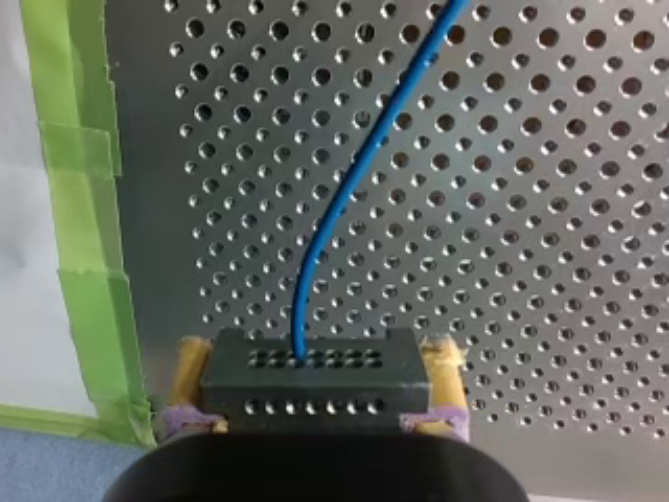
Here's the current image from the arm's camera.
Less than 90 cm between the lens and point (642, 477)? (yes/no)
yes
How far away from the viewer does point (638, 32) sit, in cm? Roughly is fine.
28 cm
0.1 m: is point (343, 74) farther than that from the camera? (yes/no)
yes
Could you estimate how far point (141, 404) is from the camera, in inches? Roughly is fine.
17 in
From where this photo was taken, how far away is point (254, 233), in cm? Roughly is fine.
35 cm
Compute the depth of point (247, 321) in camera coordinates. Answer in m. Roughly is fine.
0.38 m
